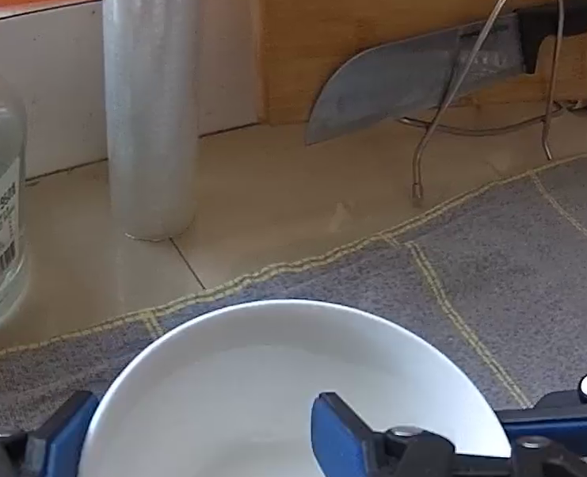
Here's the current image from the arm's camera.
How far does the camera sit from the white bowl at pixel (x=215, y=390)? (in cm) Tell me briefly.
Measured from the camera, the white bowl at pixel (x=215, y=390) is 16.0 cm away.
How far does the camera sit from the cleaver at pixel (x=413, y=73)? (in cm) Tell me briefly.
Measured from the camera, the cleaver at pixel (x=413, y=73) is 34.0 cm away.
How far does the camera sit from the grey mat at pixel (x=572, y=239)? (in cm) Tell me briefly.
Measured from the camera, the grey mat at pixel (x=572, y=239) is 37.6 cm away.
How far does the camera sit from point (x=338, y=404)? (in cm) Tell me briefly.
Measured from the camera, point (x=338, y=404) is 14.2 cm away.
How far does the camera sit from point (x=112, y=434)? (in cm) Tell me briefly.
Measured from the camera, point (x=112, y=434) is 13.0 cm away.
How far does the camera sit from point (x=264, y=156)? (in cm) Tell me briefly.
Measured from the camera, point (x=264, y=156) is 38.8 cm away.
